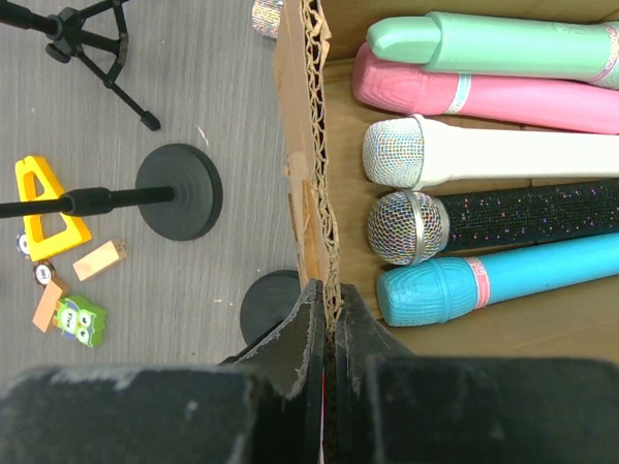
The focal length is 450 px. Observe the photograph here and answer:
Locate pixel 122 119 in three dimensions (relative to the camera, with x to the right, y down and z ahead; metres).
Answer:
(-0.218, -0.132, 0.540)

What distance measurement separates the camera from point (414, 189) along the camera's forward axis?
0.937 feet

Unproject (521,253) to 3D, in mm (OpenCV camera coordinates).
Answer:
(149, 15, 304)

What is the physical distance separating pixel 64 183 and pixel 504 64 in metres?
0.539

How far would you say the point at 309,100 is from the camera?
4.42 inches

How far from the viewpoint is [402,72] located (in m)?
0.266

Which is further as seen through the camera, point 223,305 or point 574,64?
point 223,305

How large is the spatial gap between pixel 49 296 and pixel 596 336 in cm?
62.9

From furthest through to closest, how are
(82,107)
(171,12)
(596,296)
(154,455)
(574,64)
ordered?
1. (82,107)
2. (171,12)
3. (596,296)
4. (574,64)
5. (154,455)

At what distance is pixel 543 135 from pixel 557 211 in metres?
0.054

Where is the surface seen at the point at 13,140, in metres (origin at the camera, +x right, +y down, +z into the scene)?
(-0.387, -0.121, 0.612)

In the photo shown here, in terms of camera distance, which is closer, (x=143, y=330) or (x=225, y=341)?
(x=225, y=341)

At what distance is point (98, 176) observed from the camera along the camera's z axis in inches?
22.29

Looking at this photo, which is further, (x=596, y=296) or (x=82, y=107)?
(x=82, y=107)

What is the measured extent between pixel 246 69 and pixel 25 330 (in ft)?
1.618

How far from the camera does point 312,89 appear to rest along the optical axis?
11.0 cm

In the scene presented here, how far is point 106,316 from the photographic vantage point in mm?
594

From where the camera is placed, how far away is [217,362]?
53.9cm

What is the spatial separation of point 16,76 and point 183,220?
0.311 meters

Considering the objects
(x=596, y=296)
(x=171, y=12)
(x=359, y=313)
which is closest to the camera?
(x=359, y=313)

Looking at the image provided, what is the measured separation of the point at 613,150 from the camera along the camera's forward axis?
1.006 ft

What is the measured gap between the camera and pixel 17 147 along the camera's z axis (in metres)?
0.612

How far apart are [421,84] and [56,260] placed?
1.784ft
